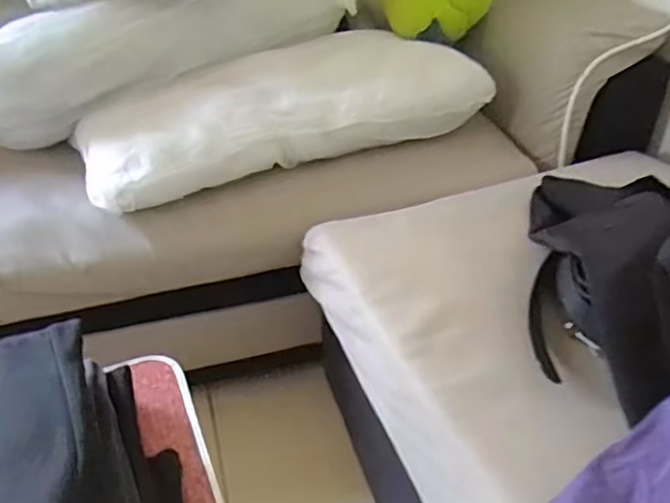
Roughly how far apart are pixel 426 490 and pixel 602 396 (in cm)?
19.2

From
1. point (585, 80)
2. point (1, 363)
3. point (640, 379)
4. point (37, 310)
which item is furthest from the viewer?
point (585, 80)

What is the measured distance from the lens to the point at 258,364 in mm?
1051

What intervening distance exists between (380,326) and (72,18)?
58.1 centimetres

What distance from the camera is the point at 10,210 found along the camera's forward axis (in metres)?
0.868

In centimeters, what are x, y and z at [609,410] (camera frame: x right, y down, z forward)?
(24.9, 14.5, 57.2)

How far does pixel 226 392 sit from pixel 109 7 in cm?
60.0

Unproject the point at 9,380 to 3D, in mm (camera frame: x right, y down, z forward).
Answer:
(-195, 77, 377)

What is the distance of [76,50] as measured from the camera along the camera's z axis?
0.859 m

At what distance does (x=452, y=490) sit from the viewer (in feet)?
1.881

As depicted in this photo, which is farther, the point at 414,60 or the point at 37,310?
the point at 414,60

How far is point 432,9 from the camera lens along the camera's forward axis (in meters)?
1.056

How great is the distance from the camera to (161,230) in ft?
2.900

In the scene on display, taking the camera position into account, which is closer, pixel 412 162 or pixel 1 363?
pixel 1 363

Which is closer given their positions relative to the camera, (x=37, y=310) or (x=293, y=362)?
(x=37, y=310)

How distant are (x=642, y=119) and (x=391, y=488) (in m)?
0.688

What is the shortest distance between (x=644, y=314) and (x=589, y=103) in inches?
19.45

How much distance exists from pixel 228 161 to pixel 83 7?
27.9 cm

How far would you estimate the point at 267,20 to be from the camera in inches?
38.44

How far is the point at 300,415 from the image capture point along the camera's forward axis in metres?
1.011

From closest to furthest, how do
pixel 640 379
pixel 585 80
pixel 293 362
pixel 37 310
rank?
pixel 640 379, pixel 37 310, pixel 585 80, pixel 293 362

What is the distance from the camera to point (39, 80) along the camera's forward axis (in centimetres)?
85.3

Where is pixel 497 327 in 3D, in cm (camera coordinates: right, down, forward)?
(17.0, 8.0, 66.0)
